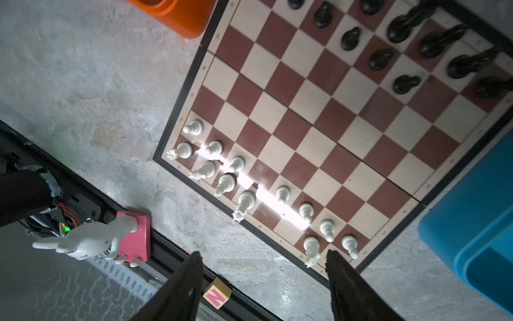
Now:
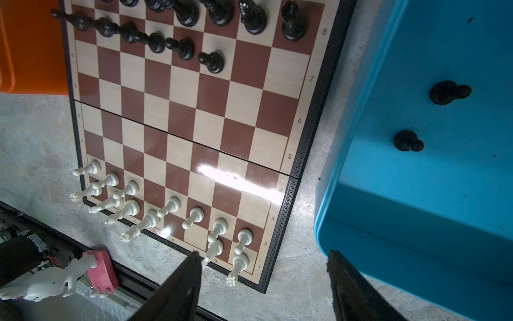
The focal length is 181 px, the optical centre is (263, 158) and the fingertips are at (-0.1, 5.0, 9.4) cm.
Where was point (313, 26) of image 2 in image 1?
[501, 94]
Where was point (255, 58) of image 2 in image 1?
[439, 96]
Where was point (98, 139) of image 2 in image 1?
[217, 101]
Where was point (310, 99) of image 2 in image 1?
[470, 147]
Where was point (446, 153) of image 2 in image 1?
out of view
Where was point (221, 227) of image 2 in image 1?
[332, 229]
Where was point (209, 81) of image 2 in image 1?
[384, 97]
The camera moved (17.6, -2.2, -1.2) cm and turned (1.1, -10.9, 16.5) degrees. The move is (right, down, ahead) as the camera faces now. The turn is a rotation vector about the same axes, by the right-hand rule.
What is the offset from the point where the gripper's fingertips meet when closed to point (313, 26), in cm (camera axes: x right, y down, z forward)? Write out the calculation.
Match in image 1: (501, 94)
Lens distortion: small
Without the rotation = (501, 94) rotated by (-1.1, 10.9, -16.5) degrees = (581, -14)
Disparity in x = 581 - 313 = 268 px
Pixels from centre = 581 - 263 = 318 px
Depth = (focal length × move right - pixels from centre × move ahead) / disparity = (181 × 17.6 - 318 × (-1.2)) / 268 = (3185.6 - (-381.6)) / 268 = 3567.2 / 268 = 13.3 cm
Right of the camera ≈ 3.6 cm
Down from the camera ≈ -9.1 cm
Offset = (right, down, depth) - fingertips = (3.6, -9.1, 13.3) - (-0.1, 5.0, 9.4) = (3.7, -14.1, 3.9) cm
If I closed now, would that point be between the fingertips? no
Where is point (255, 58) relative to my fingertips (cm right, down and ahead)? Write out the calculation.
Match in image 1: (439, 96)
Lens distortion: small
Without the rotation = (439, 96) rotated by (-1.1, 10.9, -16.5) degrees = (486, 23)
Disparity in x = 486 - 255 = 231 px
Pixels from centre = 486 - 263 = 223 px
Depth = (focal length × move right - pixels from centre × move ahead) / disparity = (181 × 17.6 - 223 × (-1.2)) / 231 = (3185.6 - (-267.6)) / 231 = 3453.2 / 231 = 14.9 cm
Right of the camera ≈ -0.7 cm
Down from the camera ≈ -7.6 cm
Offset = (right, down, depth) - fingertips = (-0.7, -7.6, 14.9) - (-0.1, 5.0, 9.4) = (-0.6, -12.6, 5.5) cm
If I closed now, would that point be between the fingertips? no
